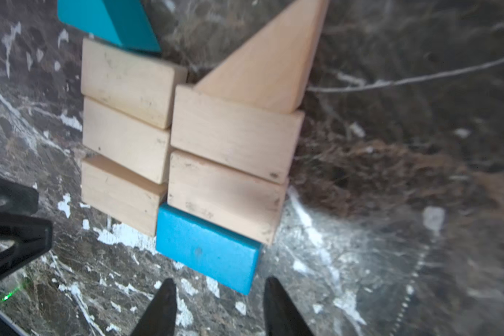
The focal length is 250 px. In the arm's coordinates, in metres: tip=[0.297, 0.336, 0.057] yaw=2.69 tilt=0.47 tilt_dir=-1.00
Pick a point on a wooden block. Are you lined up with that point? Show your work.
Wooden block: at (174, 160)
Where the gripper would land: (246, 246)
Error right in the image ≈ -0.041 m
Error up in the image ≈ 0.038 m
Image right, in the arm's axes = (cos(yaw), sin(yaw)) = (cos(2.69), sin(2.69)) = (-0.900, 0.436)
Image up, in the arm's axes = (-sin(yaw), cos(yaw)) = (-0.436, -0.900)
Move = error right * image right + error up * image up = -0.041 * (-0.900, 0.436) + 0.038 * (-0.436, -0.900) = (0.020, -0.052) m
New position = tip + move = (0.297, 0.336) + (0.020, -0.052) = (0.317, 0.284) m
Distance to move = sqrt(0.020^2 + (-0.052)^2) = 0.056 m
Lined up (within 0.02 m)? 0.056 >= 0.02, so no
